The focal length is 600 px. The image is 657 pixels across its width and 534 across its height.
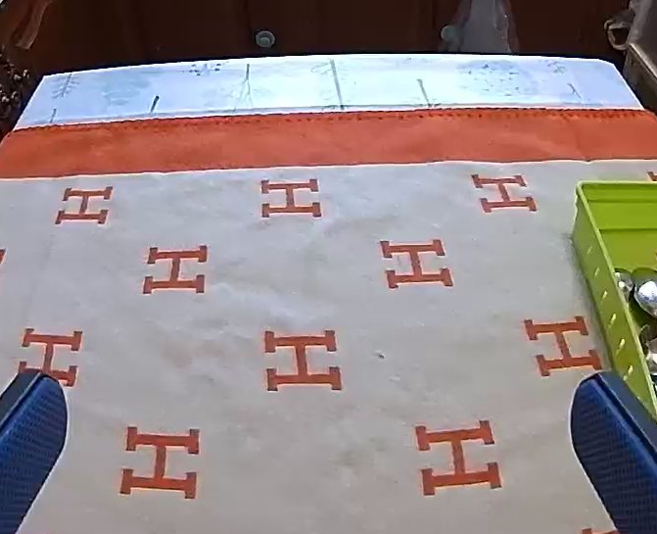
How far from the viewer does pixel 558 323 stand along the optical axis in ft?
1.301

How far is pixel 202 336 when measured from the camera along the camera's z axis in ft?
1.298

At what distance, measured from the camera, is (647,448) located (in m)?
0.086

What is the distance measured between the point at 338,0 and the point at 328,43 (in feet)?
0.315

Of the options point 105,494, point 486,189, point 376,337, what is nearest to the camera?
point 105,494

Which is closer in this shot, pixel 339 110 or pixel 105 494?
pixel 105 494

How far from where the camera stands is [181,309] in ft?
1.346

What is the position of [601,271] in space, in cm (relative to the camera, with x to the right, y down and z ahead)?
(18.5, 0.6, 38.1)

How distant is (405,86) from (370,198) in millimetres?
173

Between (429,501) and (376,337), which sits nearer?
(429,501)

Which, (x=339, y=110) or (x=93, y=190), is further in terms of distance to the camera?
(x=339, y=110)

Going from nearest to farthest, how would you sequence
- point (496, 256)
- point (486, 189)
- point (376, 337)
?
point (376, 337), point (496, 256), point (486, 189)

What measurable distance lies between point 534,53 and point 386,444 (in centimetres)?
105.5

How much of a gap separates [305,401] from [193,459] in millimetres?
77

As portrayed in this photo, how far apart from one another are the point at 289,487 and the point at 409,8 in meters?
0.987

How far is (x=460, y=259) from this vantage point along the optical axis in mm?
436

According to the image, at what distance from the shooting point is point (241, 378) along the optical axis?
0.376 m

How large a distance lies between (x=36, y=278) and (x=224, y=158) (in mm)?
192

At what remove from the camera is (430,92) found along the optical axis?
0.580 meters

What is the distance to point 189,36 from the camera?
1096mm

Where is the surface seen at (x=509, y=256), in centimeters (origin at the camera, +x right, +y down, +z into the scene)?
(13.5, -0.6, 43.7)

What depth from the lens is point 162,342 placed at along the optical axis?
1.287 feet

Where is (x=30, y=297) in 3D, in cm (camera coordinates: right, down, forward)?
(-22.3, 2.7, 41.6)
